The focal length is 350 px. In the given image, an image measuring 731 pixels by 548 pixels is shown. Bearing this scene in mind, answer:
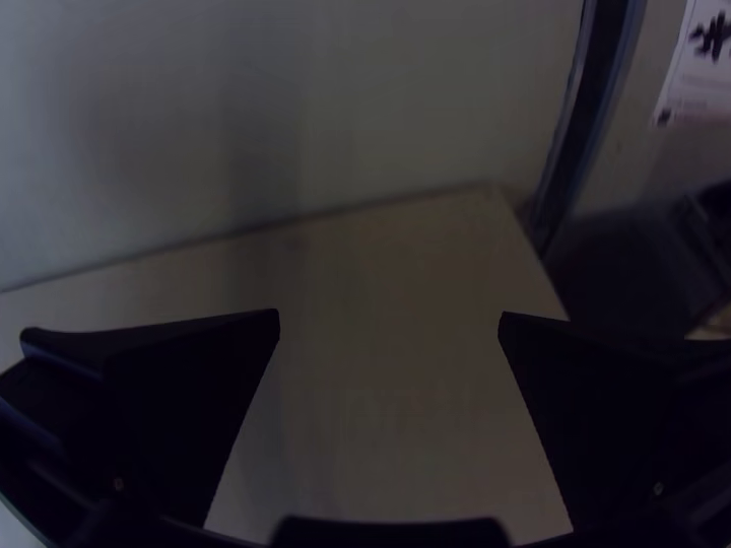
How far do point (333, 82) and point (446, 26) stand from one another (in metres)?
0.14

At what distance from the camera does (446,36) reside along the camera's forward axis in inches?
12.39

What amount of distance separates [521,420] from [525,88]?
41.2 cm

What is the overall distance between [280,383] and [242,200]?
0.854 feet

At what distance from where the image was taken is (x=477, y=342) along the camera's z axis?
38.0cm

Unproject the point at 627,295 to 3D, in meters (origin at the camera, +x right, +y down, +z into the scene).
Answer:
(1.173, 0.138, 1.251)

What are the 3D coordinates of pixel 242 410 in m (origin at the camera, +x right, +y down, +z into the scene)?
(-0.034, 0.038, 0.087)

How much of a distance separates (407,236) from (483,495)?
1.115 feet

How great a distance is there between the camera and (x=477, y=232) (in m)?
0.46

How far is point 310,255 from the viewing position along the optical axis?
47.1cm

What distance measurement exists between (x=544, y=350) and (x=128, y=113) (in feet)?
1.54

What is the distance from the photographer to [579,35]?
0.31 meters

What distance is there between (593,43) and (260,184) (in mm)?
504

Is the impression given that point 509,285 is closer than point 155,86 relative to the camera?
No

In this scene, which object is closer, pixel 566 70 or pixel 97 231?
pixel 566 70

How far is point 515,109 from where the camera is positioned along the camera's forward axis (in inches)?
16.05

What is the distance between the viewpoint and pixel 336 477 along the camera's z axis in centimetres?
31.8

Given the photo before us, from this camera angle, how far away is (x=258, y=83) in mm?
335

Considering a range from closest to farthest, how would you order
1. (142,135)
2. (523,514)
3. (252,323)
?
(252,323), (523,514), (142,135)

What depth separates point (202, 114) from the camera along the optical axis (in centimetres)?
35.1

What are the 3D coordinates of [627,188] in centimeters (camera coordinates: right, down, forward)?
(56.3, -16.9, 57.8)

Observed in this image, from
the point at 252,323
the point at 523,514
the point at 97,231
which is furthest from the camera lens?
the point at 97,231

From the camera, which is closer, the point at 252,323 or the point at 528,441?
the point at 252,323
